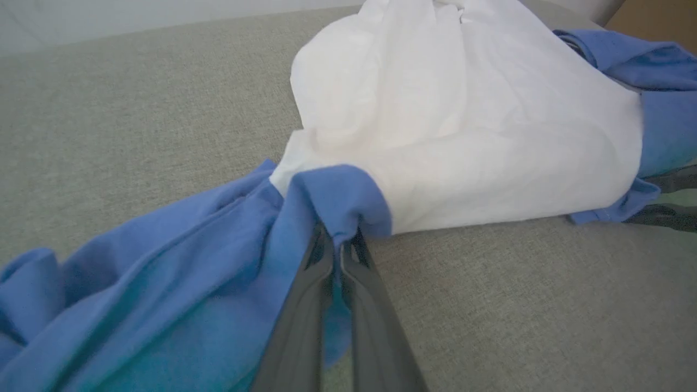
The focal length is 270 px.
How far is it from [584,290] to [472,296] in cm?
6.7

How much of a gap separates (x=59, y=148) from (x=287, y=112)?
15.6 cm

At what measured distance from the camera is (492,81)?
0.20m

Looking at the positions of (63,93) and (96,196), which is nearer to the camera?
(96,196)

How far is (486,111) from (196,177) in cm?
19.7

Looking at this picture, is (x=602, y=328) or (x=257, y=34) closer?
(x=602, y=328)

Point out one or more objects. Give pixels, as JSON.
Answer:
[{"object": "blue band", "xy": [164, 282]}]

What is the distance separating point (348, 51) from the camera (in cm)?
20.6

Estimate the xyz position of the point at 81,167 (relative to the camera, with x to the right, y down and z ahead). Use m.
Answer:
(-0.169, -0.013, 0.165)

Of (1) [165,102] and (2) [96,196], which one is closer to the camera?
(2) [96,196]

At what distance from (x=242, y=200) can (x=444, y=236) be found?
112 mm

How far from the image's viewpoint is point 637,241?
16.1 cm

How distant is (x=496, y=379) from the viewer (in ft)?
0.39

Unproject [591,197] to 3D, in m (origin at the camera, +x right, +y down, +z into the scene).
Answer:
(0.151, 0.005, 0.160)

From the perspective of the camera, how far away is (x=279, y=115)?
0.20 meters

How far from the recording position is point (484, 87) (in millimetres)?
198

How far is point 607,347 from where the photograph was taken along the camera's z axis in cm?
13.0

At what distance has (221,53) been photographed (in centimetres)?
22.5
